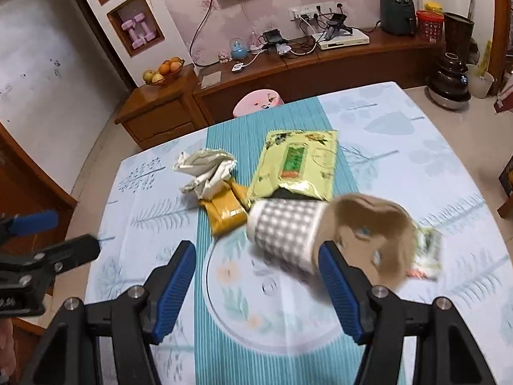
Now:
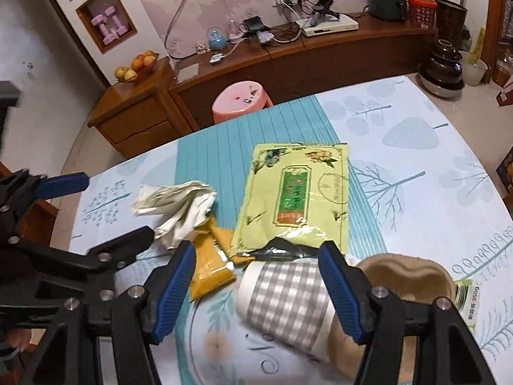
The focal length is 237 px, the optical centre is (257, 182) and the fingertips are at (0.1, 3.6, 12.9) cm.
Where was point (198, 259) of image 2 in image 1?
[221, 206]
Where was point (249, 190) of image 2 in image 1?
[261, 159]
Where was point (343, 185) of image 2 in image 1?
[331, 156]
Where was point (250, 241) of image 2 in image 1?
[261, 191]
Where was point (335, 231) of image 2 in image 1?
[322, 185]
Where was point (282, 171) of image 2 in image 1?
[286, 147]
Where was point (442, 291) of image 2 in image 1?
[402, 226]
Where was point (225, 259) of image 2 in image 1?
[241, 206]
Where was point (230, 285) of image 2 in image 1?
[243, 225]
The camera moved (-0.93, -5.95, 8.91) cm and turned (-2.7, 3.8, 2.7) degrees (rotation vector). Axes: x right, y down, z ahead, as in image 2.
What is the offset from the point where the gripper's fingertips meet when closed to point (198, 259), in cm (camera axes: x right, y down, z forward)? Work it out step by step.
Same point in image 1: (221, 206)
Lens distortion: too large to triangulate
Estimated depth ≈ 22.5 cm
Right of the camera ≈ -6.0 cm
Down from the camera ≈ 7.7 cm
From the fingertips = (right, down, depth) - fingertips = (-6.0, 7.7, 22.5) - (0.1, 3.6, 12.9) = (-6.1, 4.1, 9.6) cm
Is that point where the fingertips would close? no
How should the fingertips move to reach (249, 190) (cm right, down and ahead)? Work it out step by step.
Same point in image 1: (261, 159)
Lens distortion: small
Corrected for the turn = (261, 159) rotated by (2.7, -3.8, -2.7) degrees = (244, 148)
Disparity in y = 148 - 190 = -42 px
Pixels from centre = 148 - 182 = -34 px
Depth = (focal length * move down - pixels from centre * move ahead) / disparity = (237 * (-5.95) - (-34) * 8.91) / (-42) = (-1410.15 - (-302.94)) / (-42) = -1107.21 / (-42) = 26.4 cm
Right of the camera = (x - centre x) * depth / focal length = (249 - 257) * 26.4 / 237 = -0.9 cm
Down from the camera = (y - centre y) * depth / focal length = (190 - 182) * 26.4 / 237 = 0.9 cm
From the fingertips = (right, down, depth) - fingertips = (-0.9, 0.9, 26.4) - (0.1, 3.6, 12.9) = (-1.0, -2.7, 13.5) cm
Is that point where the fingertips would close? no
